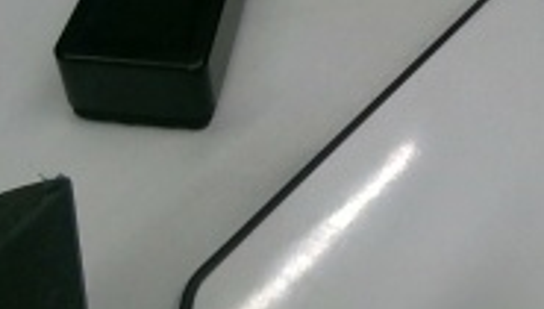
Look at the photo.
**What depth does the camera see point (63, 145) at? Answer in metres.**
In camera coordinates, point (63, 145) has a depth of 0.220 m.

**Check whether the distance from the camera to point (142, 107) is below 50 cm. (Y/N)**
Y

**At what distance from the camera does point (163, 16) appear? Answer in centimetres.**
In this image, the depth of point (163, 16) is roughly 21.8 cm.

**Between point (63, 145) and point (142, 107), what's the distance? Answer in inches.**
The distance from point (63, 145) to point (142, 107) is 1.2 in.

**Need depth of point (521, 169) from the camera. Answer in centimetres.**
The distance from the camera to point (521, 169) is 20.4 cm.

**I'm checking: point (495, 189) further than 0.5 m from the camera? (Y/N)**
N

